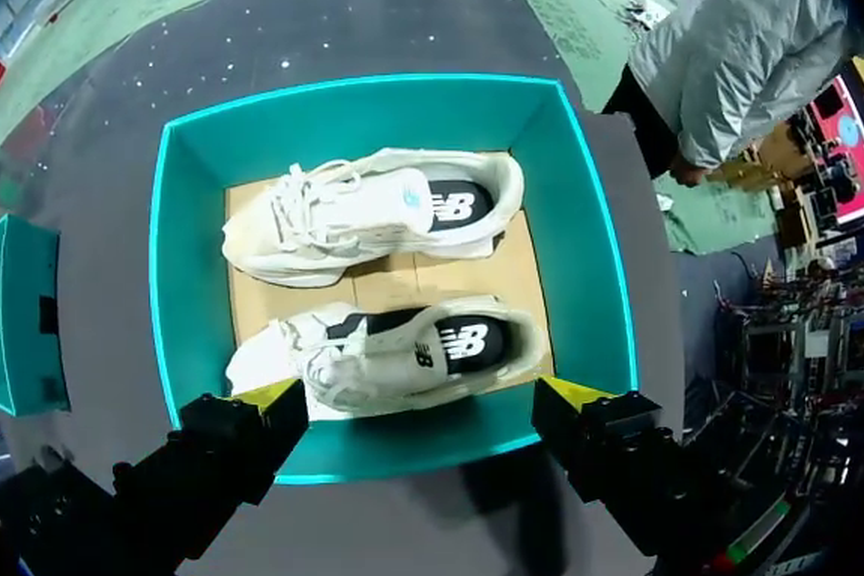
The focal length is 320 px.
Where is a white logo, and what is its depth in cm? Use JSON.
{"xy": [465, 343], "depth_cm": 24.6}
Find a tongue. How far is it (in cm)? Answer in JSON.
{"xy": [391, 199], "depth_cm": 26.3}
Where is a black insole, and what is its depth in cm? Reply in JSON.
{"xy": [462, 203], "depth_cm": 33.6}
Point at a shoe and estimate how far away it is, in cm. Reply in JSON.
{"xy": [364, 364], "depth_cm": 23.4}
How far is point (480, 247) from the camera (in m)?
0.31
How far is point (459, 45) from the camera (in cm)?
132.7
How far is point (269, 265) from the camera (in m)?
0.26
